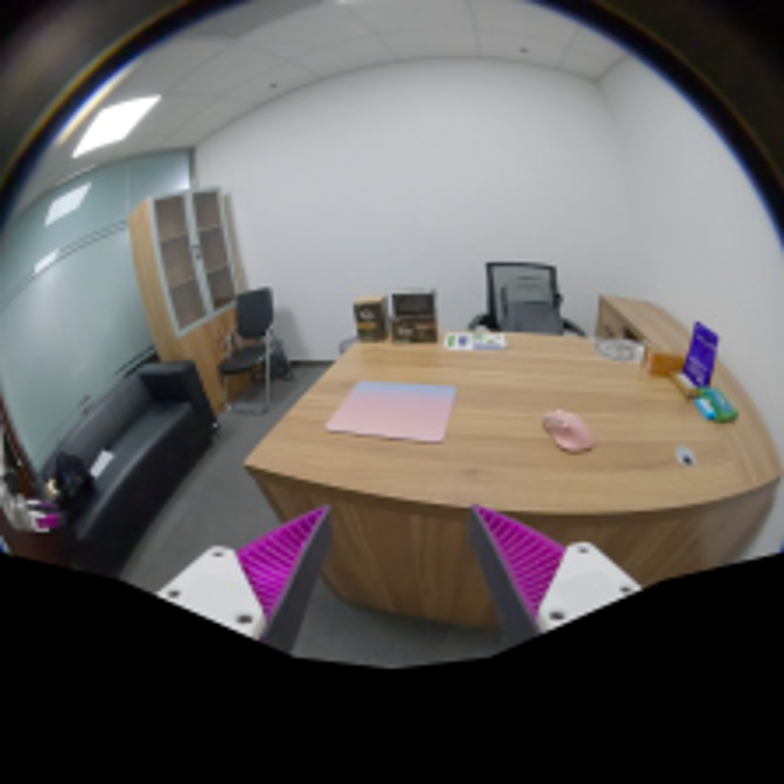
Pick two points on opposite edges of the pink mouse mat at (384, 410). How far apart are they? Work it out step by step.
True size ≈ 25.2 cm
Edge pixels: (342, 408), (450, 415)
Size in the image = √((450 − 342)² + (415 − 408)²) = 108 px
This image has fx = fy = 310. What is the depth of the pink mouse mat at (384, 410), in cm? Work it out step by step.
Distance from the camera = focal length × true size ÷ size in the image = 310 × 25.2 ÷ 108 = 72.3 cm
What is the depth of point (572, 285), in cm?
176.7
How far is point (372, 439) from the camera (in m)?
0.615
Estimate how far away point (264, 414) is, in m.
2.113
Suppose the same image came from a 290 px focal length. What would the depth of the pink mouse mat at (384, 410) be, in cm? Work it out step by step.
Distance from the camera = focal length × true size ÷ size in the image = 290 × 25.2 ÷ 108 = 67.7 cm
